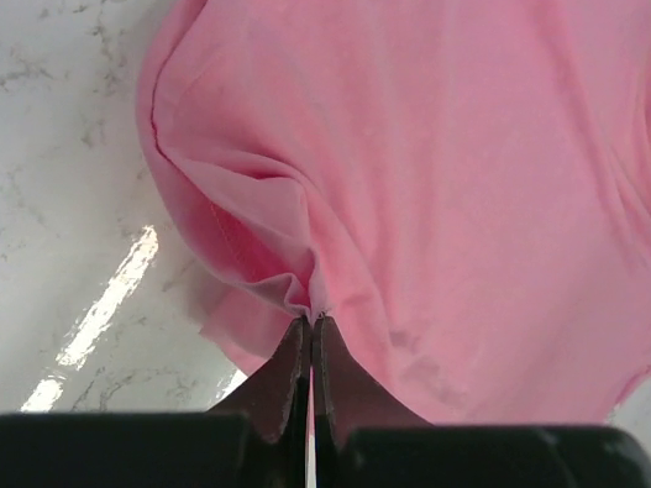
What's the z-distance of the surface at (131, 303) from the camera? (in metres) 0.210
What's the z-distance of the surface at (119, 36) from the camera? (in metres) 0.180
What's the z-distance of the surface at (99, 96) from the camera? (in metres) 0.181
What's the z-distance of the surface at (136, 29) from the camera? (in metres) 0.182
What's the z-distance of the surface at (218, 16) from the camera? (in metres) 0.192
